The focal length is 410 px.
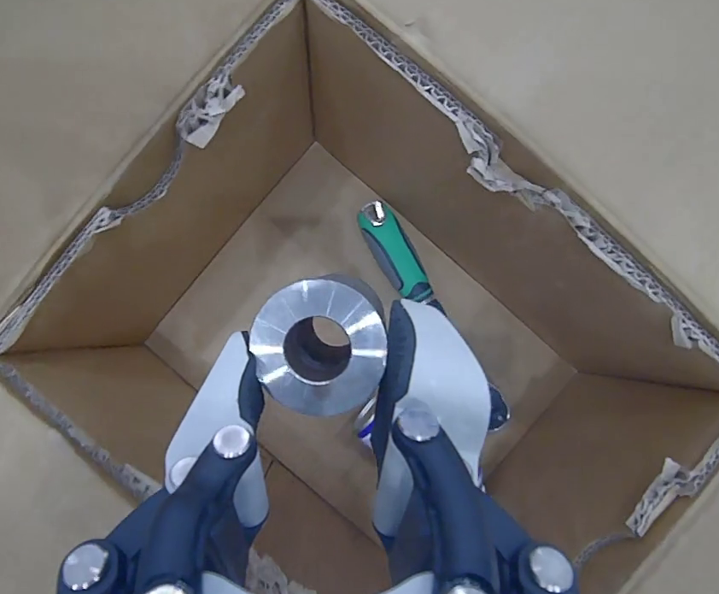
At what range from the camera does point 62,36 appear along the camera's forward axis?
143 mm

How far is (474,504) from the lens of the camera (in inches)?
2.86

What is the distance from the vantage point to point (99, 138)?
0.168 metres

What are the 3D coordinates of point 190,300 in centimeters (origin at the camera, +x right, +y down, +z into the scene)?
(-13.9, 0.7, 32.4)

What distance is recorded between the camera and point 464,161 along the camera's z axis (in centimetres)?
21.5

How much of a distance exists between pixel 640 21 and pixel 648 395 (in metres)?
0.202

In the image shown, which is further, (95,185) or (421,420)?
(95,185)

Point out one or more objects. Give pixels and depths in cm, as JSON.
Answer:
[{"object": "open brown cardboard box", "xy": [57, 79], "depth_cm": 14.8}]

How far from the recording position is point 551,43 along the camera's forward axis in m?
0.181

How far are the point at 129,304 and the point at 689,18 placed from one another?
328 millimetres

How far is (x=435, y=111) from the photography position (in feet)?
0.648

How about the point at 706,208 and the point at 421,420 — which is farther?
the point at 706,208

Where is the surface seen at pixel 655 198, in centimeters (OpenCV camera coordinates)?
(12.9, -4.2, 18.5)

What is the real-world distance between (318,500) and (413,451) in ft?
0.895

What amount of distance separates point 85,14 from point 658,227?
0.249 meters

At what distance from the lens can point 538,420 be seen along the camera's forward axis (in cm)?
33.4

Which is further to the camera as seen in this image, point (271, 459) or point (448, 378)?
point (271, 459)

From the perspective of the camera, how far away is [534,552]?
2.79 inches
